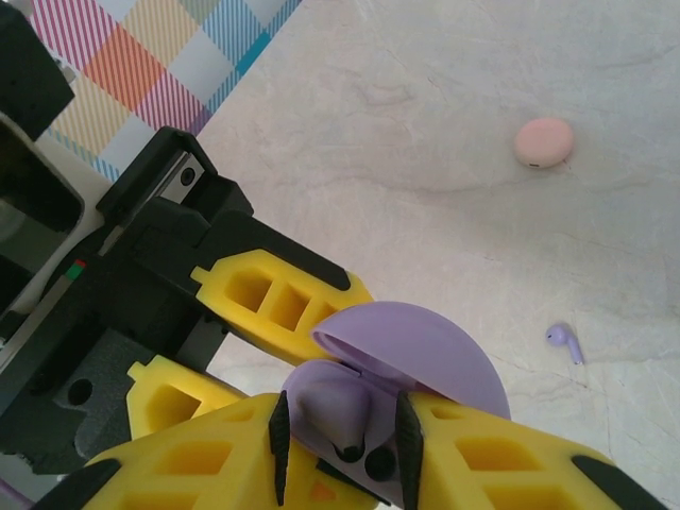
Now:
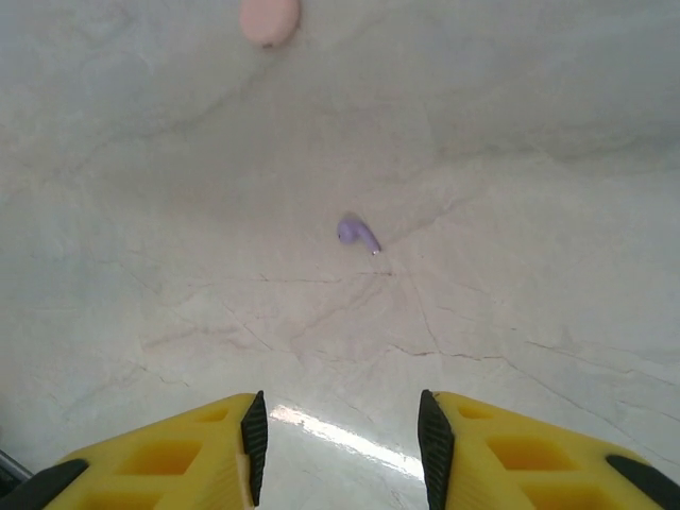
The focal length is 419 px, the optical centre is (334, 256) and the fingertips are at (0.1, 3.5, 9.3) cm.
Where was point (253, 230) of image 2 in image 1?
[463, 297]
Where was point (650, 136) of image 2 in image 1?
out of view
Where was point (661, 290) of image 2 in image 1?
out of view
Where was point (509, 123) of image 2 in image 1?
out of view
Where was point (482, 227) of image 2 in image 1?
out of view
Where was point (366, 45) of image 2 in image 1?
[624, 198]
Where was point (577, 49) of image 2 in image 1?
out of view
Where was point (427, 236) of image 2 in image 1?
[634, 370]
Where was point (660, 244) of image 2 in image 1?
out of view
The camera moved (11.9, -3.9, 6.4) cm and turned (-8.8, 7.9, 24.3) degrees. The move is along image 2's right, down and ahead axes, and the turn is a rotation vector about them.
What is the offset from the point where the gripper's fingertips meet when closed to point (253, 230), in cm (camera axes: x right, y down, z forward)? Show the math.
In image 1: (463, 297)
Lens distortion: small
With the camera's turn undone = (463, 297) rotated by (8.8, -7.9, -24.3) degrees = (396, 191)
Shift in x = 396 − 253 = 143 px
Pixels from centre = 396 − 334 = 62 px
Depth = (focal length × move right − pixels from centre × move ahead) / shift = (419 × 11.9 − 62 × 6.4) / 143 = (4986.1 − 396.8) / 143 = 4589.3 / 143 = 32.1 cm
Right of the camera = (x − centre x) × depth / focal length = (253 − 334) × 32.1 / 419 = -6.2 cm
Down from the camera = (y − centre y) × depth / focal length = (230 − 256) × 32.1 / 419 = -2.0 cm
Offset = (right, down, depth) − fingertips = (-6.2, -2.0, 32.1) − (0.1, 3.5, 9.3) = (-6.3, -5.5, 22.8) cm
Would closing now pinch that exact spot? no
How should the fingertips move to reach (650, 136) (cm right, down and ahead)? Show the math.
In image 1: out of view, so can't triangulate
Estimated depth ≈ 21.5 cm
Right of the camera ≈ 16.4 cm
Down from the camera ≈ -6.2 cm
Offset = (right, down, depth) − fingertips = (16.4, -6.2, 21.5) − (0.1, 3.5, 9.3) = (16.3, -9.7, 12.2) cm
Would closing now pinch that exact spot? no
